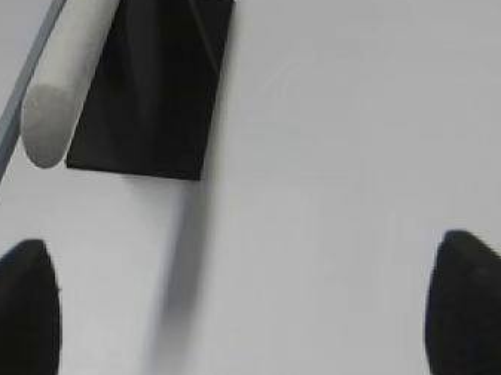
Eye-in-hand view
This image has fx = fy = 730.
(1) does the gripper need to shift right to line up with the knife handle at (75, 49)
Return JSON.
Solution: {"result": false}
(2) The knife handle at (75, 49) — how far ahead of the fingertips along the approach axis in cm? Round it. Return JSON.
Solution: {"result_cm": 16}
